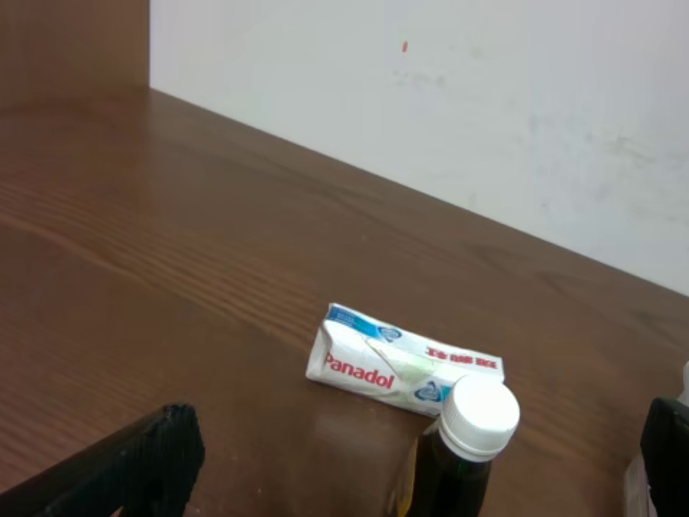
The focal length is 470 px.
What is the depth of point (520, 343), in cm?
41.8
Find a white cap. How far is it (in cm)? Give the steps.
Location: (480, 418)
Edge pixels: (460, 456), (497, 381)
Span in pixels = √((497 - 460)² + (456 - 381)²) = 84 px
True span ≈ 3.3 cm
Depth = focal length · true span / span in pixels = 470 · 3.3 / 84 = 18.5 cm
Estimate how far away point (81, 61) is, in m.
0.574
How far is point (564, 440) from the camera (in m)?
0.337
